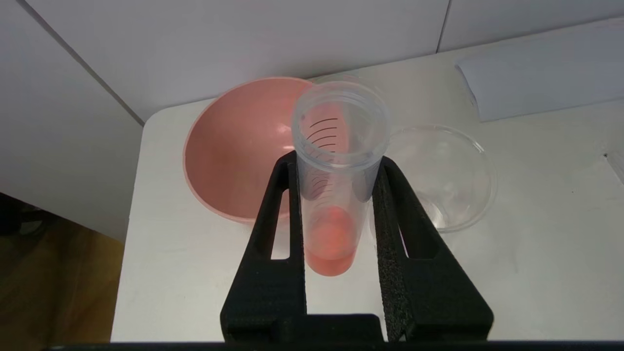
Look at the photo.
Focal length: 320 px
[request] What's the distance from my viewpoint to the pink bowl at (229, 146)? Roughly is fine.
[reply] Depth: 0.33 m.
[request] How far from the tube at (332, 204) is pixel (360, 307)? Roughly is fine.
[reply] Just about 0.19 m.
[request] Determine whether the tube at (332, 204) is located at a distance greater than 0.05 m from the camera.
[reply] Yes.
[request] From this vantage point, how far off is pixel (161, 248)? Roughly is fine.
[reply] Close to 0.32 m.
[request] What's the range from the camera to pixel (171, 191)? Roughly is fine.
[reply] The depth is 0.35 m.
[request] Depth-wise, pixel (597, 274) or pixel (592, 73): which comes first?
[reply] pixel (597, 274)
